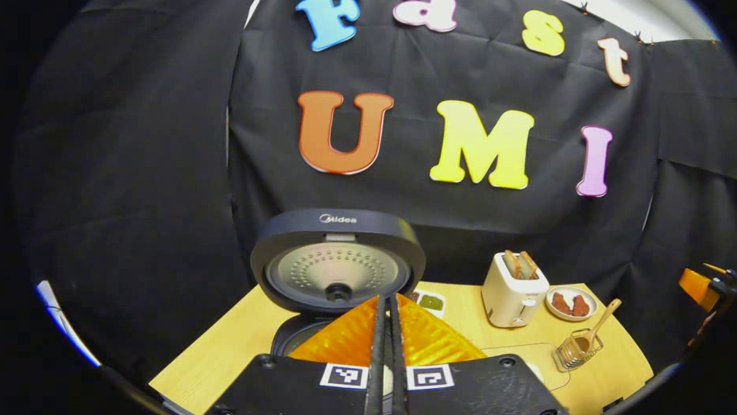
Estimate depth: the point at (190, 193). Its depth is about 664 millimetres.
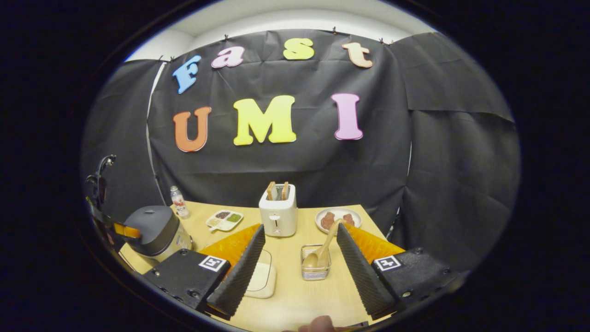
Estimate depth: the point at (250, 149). Its depth is about 813 millimetres.
